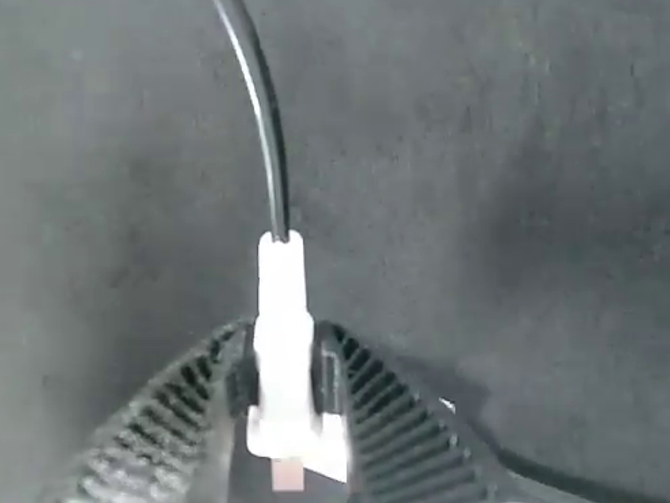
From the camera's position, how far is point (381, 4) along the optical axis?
0.186 metres

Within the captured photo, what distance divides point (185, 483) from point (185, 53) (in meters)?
0.158

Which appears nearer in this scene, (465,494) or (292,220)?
(465,494)

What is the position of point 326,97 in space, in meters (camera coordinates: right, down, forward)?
(-0.003, -0.048, 0.191)

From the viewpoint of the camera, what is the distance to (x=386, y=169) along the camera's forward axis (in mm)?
186

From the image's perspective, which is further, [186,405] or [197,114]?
[197,114]

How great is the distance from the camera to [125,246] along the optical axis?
8.31 inches

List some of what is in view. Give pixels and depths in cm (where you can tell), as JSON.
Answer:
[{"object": "black cord", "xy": [246, 76]}, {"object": "small white plug", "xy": [281, 282], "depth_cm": 12.5}]

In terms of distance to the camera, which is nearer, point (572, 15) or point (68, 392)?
point (572, 15)

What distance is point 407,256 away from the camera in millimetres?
185

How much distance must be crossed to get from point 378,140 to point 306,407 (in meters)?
0.094

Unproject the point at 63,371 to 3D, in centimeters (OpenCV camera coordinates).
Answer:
(-9.7, 4.3, 21.8)

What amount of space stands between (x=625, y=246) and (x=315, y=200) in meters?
0.088

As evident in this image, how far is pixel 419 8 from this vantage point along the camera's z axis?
0.183 metres

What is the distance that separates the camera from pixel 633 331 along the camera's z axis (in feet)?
0.554

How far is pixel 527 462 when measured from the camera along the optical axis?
0.177 m

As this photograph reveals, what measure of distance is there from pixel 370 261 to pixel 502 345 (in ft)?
0.148

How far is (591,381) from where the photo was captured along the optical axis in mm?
172
